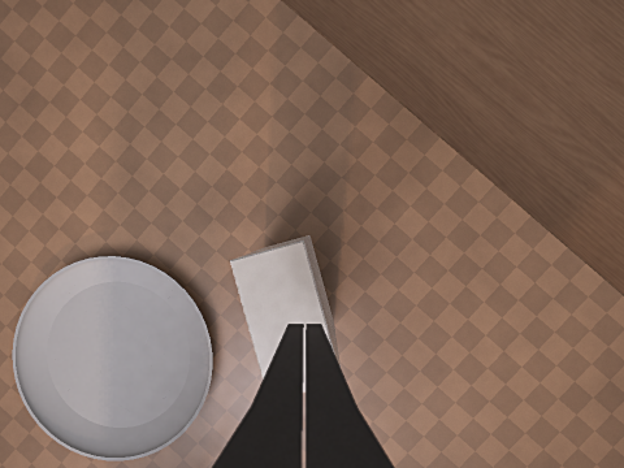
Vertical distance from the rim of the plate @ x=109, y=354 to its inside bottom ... 9 millimeters
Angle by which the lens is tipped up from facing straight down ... 2°
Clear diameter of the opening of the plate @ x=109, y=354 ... 161 millimeters
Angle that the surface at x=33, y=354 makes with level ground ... 21°
